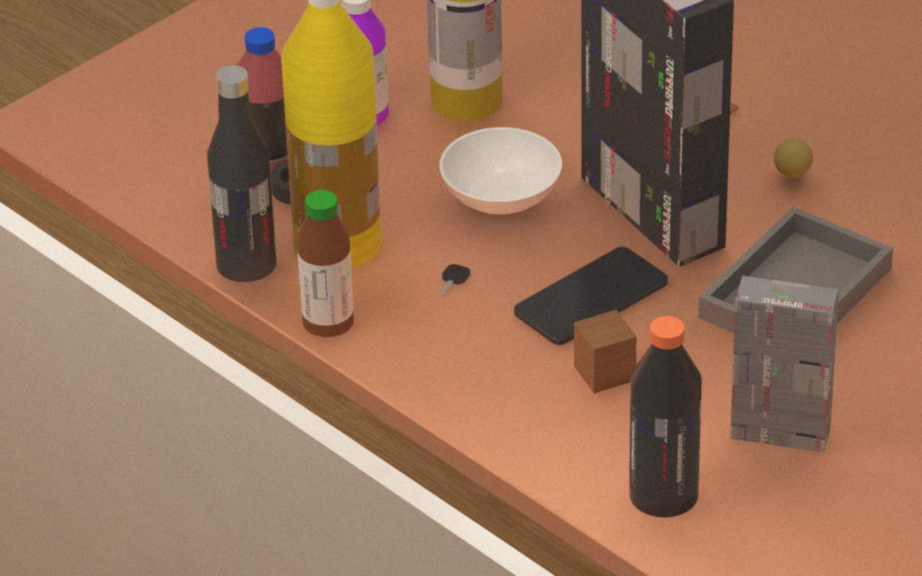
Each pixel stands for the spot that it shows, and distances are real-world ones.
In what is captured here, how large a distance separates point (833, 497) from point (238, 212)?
64.7 centimetres

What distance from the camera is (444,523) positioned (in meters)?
2.73

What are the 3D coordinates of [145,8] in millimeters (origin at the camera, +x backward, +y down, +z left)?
(-5237, -418, 470)

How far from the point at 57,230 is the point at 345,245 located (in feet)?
5.12

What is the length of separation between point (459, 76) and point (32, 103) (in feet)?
1.50

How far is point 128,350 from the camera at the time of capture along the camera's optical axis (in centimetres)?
297.2

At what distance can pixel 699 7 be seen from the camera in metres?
3.29

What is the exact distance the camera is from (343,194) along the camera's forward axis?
3412mm

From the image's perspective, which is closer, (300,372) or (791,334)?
(791,334)

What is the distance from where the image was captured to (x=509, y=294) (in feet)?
11.27

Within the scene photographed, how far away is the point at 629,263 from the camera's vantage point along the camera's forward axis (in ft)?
11.34

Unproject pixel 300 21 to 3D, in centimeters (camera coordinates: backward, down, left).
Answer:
(-333.4, -25.4, 15.3)

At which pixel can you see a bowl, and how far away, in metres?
(500, 169), 3.581 metres

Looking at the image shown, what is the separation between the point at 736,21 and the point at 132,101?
2.152 feet

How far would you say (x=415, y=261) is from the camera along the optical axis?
347.9 centimetres

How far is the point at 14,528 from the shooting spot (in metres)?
3.31

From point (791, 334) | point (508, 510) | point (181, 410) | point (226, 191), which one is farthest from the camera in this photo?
point (508, 510)

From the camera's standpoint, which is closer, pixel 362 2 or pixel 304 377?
pixel 362 2
